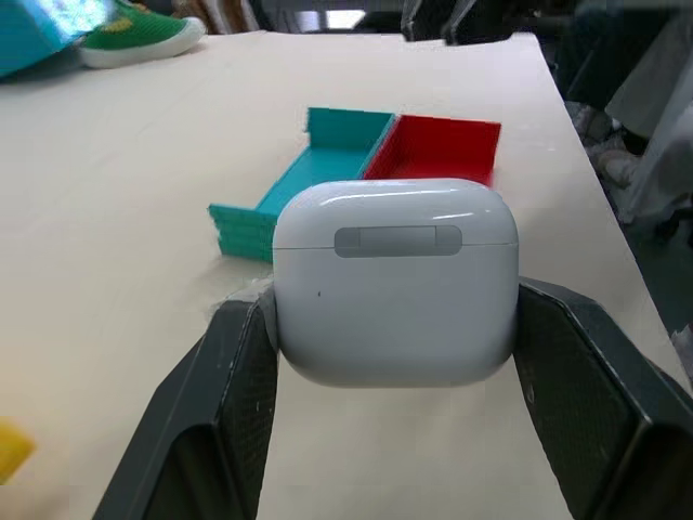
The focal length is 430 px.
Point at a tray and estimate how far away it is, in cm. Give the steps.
Pixel: (422, 146)
Edges: (383, 147), (494, 153)
Span in pixels = sqrt((494 - 383)^2 + (153 - 147)^2) = 111 px
Actual span: about 8.6 cm
Distance from the camera = focal length * actual span / span in pixels = 430 * 8.6 / 111 = 33.3 cm
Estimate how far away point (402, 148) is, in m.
0.343
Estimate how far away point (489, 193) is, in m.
0.089
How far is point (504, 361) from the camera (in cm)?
9.0
